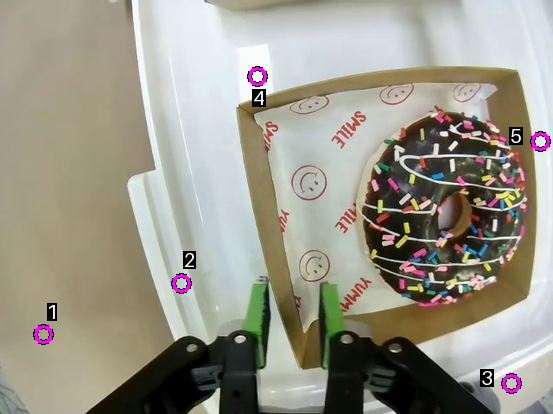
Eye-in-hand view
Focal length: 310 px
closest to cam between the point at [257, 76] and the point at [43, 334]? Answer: Comparing the point at [257, 76] and the point at [43, 334], the smaller distance from the camera belongs to the point at [257, 76].
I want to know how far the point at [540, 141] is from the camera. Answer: The point at [540, 141] is at a depth of 14.7 cm.
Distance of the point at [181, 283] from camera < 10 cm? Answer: no
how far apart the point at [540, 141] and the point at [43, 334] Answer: distance from the point at [540, 141] to the point at [43, 334] is roughly 39.1 cm
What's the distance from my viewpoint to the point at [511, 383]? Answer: From the viewpoint of this photo, the point at [511, 383] is 20.0 cm away.
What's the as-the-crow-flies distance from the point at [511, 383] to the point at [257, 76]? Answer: The segment joining the point at [511, 383] and the point at [257, 76] has a length of 32.6 cm.
